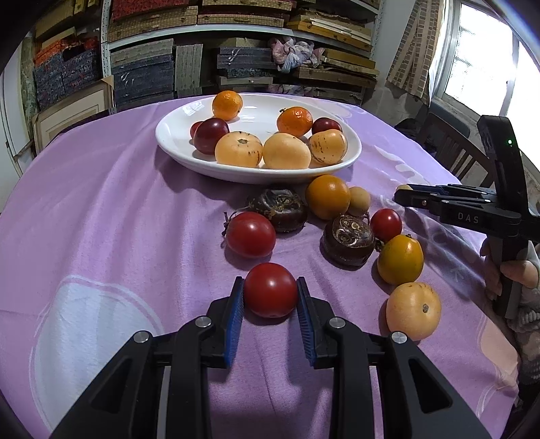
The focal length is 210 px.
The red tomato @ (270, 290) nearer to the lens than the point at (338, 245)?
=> Yep.
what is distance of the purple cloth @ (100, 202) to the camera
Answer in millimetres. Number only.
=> 148
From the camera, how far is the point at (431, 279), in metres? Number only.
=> 0.145
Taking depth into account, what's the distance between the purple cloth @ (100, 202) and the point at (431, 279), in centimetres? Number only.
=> 31.7
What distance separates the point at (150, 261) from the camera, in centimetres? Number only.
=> 13.1
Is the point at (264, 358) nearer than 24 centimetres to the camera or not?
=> Yep.
